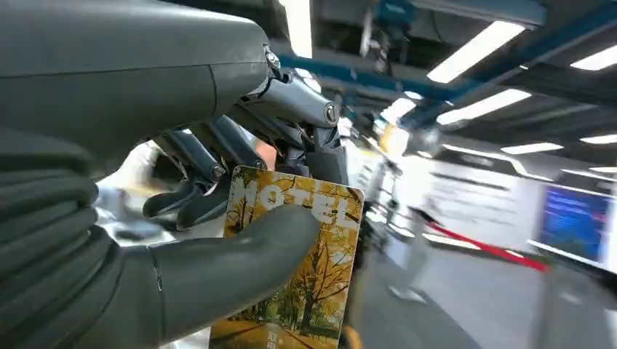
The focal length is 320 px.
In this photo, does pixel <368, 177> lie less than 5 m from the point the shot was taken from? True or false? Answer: true
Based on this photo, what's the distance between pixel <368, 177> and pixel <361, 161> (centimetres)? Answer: Close to 14.0 cm.
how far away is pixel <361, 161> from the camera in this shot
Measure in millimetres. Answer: About 2524 mm from the camera.
